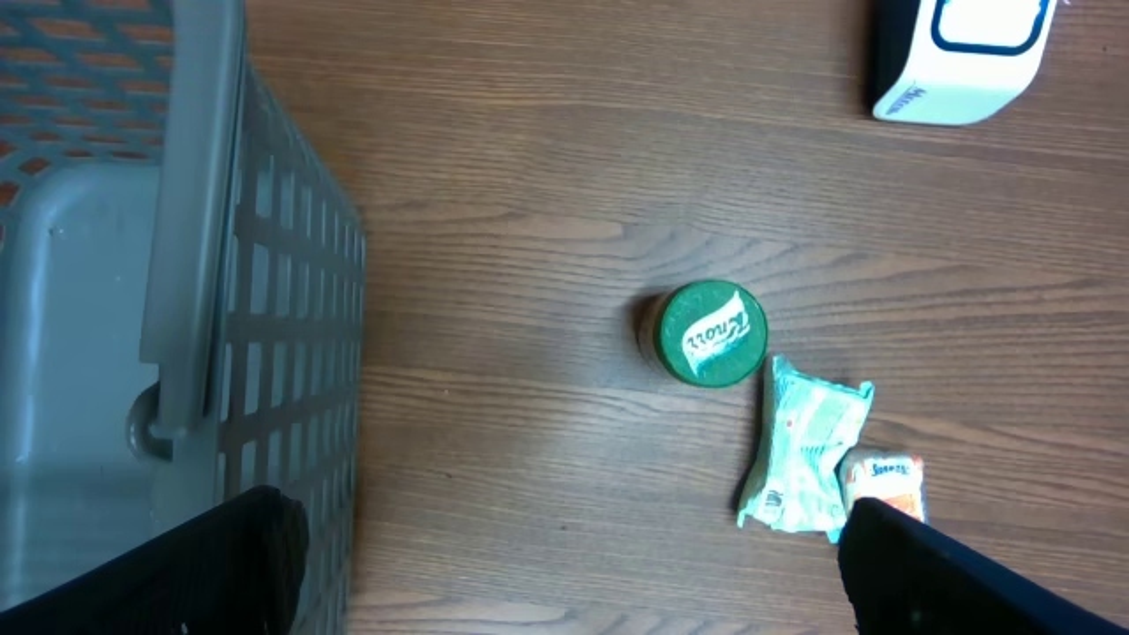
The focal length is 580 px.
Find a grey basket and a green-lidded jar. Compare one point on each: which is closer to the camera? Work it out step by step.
Grey basket: pixel (182, 239), depth ~ 14.8 cm
Green-lidded jar: pixel (702, 328), depth ~ 33.6 cm
Comparison: 14.8 < 33.6
Closer to the camera: grey basket
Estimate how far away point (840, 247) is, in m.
0.432
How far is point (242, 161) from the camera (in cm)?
18.2
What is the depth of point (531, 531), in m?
0.417
